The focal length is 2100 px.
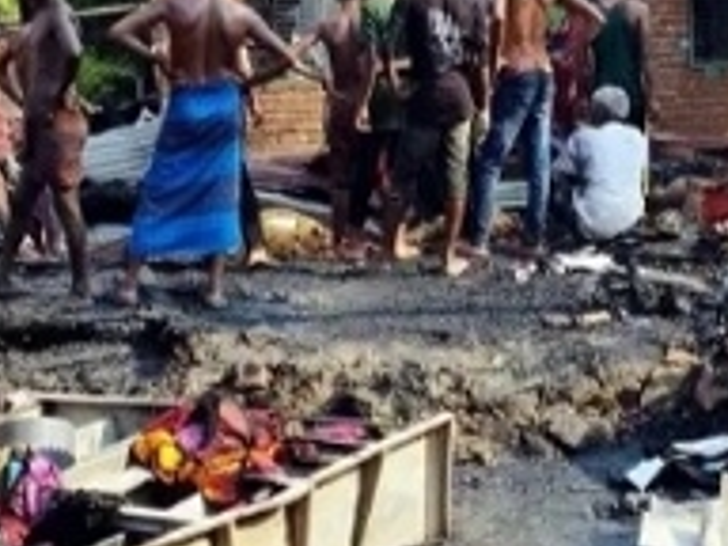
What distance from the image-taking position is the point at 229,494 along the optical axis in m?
6.58

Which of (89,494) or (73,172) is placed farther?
(73,172)

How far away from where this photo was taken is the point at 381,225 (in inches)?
480

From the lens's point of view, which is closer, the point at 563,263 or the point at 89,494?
the point at 89,494

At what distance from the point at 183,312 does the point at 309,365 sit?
1.11 meters

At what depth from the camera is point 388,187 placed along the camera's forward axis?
38.2ft

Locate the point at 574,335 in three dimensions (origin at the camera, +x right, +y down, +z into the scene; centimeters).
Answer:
(100, 30, 990)

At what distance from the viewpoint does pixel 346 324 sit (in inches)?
393

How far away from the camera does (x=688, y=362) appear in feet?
30.6

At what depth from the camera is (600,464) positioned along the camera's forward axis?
336 inches

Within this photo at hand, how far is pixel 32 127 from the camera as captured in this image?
10.4 m

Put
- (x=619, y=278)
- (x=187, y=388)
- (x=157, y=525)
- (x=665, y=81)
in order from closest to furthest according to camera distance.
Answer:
1. (x=157, y=525)
2. (x=187, y=388)
3. (x=619, y=278)
4. (x=665, y=81)

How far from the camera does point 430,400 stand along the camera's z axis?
353 inches

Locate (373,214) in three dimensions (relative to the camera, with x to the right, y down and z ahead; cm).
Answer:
(6, -36, 1291)

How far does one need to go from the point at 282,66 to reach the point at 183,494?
11.9 feet

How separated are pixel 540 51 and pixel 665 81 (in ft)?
22.0

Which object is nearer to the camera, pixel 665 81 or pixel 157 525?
pixel 157 525

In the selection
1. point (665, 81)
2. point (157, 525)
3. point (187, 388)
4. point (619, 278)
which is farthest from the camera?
point (665, 81)

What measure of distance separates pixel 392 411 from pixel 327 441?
5.64 ft

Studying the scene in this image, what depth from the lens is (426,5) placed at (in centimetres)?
1061

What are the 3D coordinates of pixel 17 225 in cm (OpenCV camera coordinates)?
(-173, -23, 1051)

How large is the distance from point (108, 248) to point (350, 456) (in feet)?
19.3

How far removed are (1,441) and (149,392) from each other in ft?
5.91
